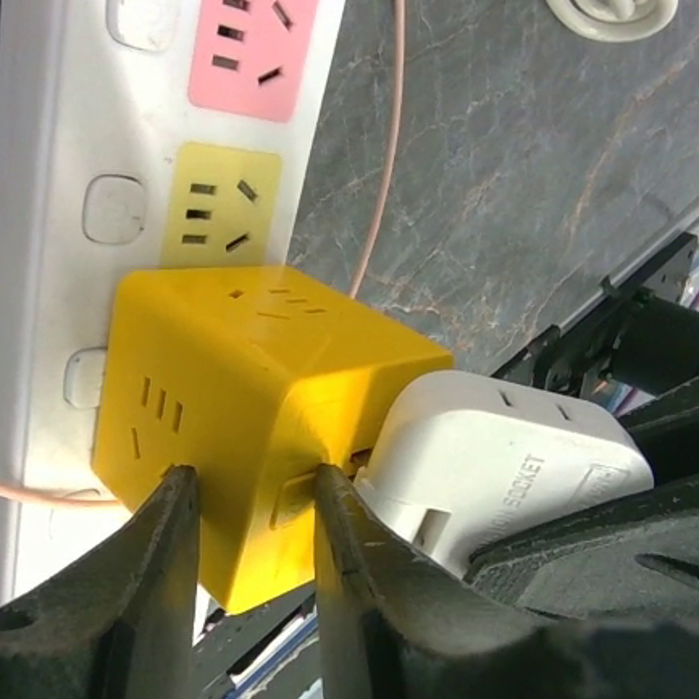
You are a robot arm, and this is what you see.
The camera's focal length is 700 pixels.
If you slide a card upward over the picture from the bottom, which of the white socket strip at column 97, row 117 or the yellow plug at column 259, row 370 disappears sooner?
the yellow plug
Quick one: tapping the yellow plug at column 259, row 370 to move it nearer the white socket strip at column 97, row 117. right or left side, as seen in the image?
right
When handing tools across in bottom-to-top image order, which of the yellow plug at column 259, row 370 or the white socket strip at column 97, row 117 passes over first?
the yellow plug
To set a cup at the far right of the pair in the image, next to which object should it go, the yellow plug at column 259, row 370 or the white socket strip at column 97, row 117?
the yellow plug
